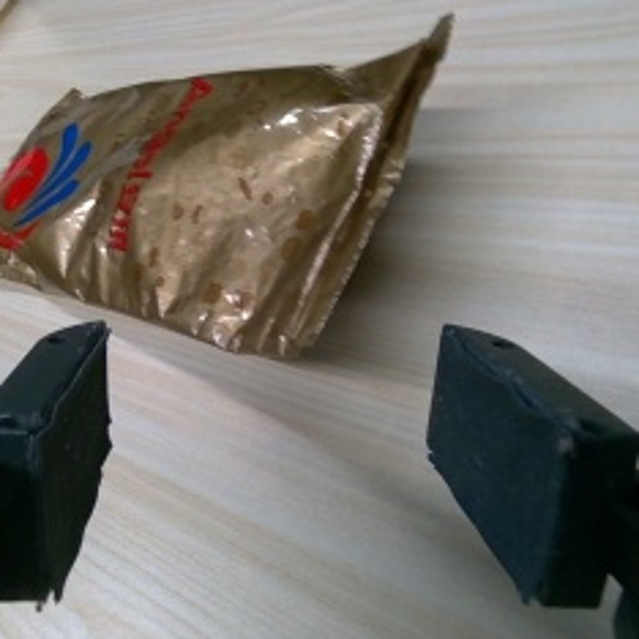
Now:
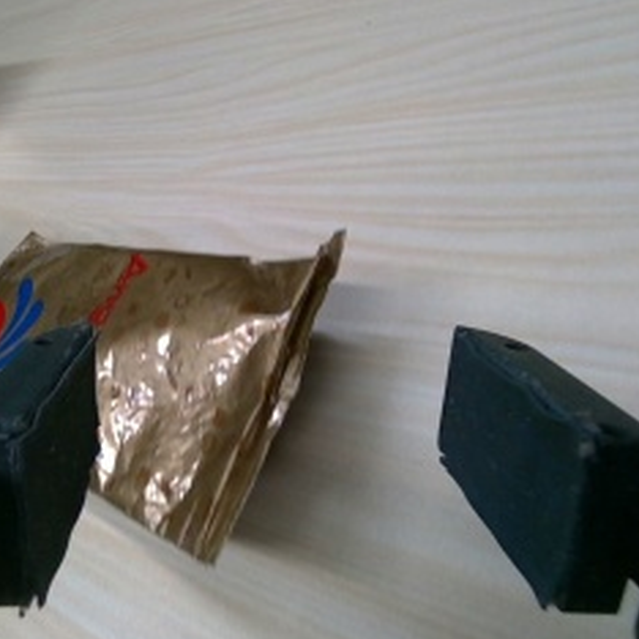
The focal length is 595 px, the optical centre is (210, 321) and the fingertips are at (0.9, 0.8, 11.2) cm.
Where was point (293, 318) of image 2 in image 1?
[392, 106]
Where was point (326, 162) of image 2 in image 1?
out of view
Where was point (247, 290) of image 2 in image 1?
[334, 87]
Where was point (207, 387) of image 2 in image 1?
[288, 191]
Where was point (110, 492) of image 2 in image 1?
[173, 316]
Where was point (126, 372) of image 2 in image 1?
[191, 189]
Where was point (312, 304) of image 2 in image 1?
[413, 94]
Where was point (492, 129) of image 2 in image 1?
out of view
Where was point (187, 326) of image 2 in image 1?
[263, 129]
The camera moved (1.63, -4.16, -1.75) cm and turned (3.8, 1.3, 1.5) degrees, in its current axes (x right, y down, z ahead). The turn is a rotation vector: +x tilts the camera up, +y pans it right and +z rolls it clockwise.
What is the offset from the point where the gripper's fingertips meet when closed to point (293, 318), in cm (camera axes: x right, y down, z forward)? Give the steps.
In image 1: (392, 106)
Lens distortion: small
Without the rotation = (392, 106) rotated by (-3.8, -1.3, -1.5) degrees = (369, 147)
Shift in y = 147 − 318 = -171 px
Pixels from centre = 147 − 321 = -174 px
Depth = (focal length × move down − pixels from centre × move ahead) ÷ shift = (595 × (-4.16) − (-174) × (-1.75)) ÷ (-171) = (-2475.2 − 304.5) ÷ (-171) = -2779.7 ÷ (-171) = 16.3 cm
Right of the camera = (x − centre x) × depth ÷ focal length = (293 − 210) × 16.3 ÷ 595 = 2.3 cm
Down from the camera = (y − centre y) × depth ÷ focal length = (318 − 321) × 16.3 ÷ 595 = -0.1 cm
Offset = (right, down, depth) − fingertips = (2.3, -0.1, 16.3) − (0.9, 0.8, 11.2) = (1.4, -0.9, 5.1) cm
Between the fingers? no
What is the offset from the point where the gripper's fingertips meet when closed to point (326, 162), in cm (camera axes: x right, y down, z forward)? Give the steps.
In image 1: out of view, so can't triangulate
Depth by eye ≈ 24.0 cm
Right of the camera = (x − centre x) × depth ÷ focal length = (326 − 210) × 24.0 ÷ 595 = 4.7 cm
Down from the camera = (y − centre y) × depth ÷ focal length = (162 − 321) × 24.0 ÷ 595 = -6.4 cm
Offset = (right, down, depth) − fingertips = (4.7, -6.4, 24.0) − (0.9, 0.8, 11.2) = (3.8, -7.2, 12.8) cm
Between the fingers? no
